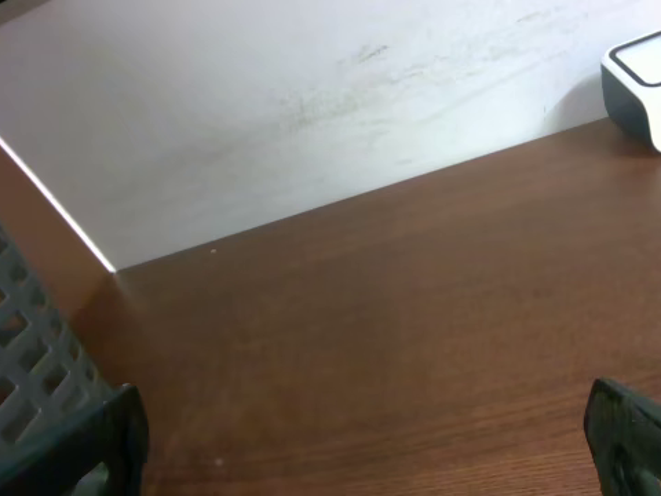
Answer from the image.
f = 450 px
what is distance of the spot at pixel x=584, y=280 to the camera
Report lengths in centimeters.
32.7 cm.
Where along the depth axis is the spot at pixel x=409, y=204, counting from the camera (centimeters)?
55.2 cm.
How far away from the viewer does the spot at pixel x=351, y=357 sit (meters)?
0.363 m.
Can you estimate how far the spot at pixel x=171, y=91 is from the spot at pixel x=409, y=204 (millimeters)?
346 mm.
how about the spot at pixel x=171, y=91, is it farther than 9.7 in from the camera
Yes.
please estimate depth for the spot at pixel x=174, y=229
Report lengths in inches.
28.4 in.
